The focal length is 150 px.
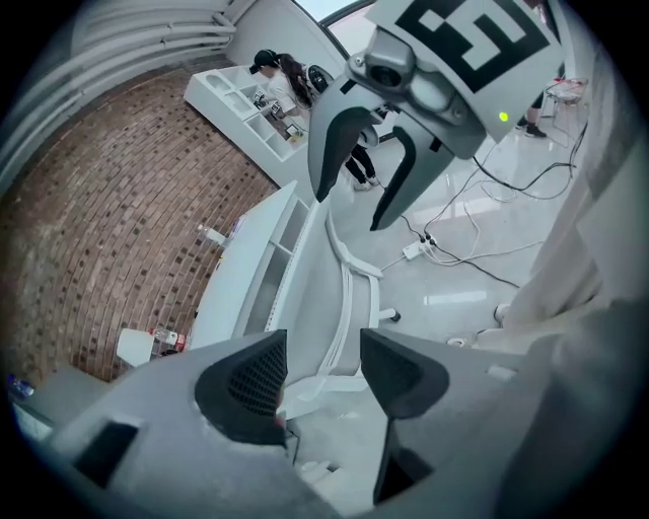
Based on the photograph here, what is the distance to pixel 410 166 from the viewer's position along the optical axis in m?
0.094

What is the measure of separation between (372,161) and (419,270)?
63.53 inches

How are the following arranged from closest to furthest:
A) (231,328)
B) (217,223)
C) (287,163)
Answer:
(231,328) → (217,223) → (287,163)

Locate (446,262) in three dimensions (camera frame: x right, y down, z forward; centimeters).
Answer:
(72.8, 3.2, 77.2)

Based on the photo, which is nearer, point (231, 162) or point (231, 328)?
point (231, 328)

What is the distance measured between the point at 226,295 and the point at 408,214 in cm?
128.8

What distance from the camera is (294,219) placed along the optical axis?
0.959 metres

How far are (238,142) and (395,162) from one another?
1655 mm

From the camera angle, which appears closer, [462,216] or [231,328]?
[231,328]

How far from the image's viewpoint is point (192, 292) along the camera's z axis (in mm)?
857

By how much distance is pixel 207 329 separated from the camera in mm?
550

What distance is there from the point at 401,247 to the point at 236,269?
101.6 centimetres

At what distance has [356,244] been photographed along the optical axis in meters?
1.275

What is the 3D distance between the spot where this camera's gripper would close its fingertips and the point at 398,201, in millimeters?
110

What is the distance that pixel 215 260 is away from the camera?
3.351 ft

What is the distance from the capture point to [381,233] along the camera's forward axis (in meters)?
1.173

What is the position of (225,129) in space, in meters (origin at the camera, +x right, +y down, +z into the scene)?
(-0.880, -1.138, 0.982)

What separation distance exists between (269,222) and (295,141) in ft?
5.496

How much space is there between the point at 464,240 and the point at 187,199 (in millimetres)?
1903

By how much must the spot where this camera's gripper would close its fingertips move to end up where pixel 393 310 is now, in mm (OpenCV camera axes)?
(375, 245, 667)

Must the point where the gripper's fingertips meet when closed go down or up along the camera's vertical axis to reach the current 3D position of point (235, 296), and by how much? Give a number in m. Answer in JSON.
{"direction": "down", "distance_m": 0.097}

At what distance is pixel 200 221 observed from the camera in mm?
942

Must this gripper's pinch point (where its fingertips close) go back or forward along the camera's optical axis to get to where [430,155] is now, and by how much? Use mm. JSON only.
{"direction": "back", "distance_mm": 27}

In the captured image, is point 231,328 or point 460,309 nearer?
point 231,328

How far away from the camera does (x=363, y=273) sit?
58.9 centimetres

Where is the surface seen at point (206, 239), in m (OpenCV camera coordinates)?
(-0.882, -0.127, 0.976)

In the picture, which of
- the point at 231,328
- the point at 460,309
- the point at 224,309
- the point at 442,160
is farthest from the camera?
the point at 460,309
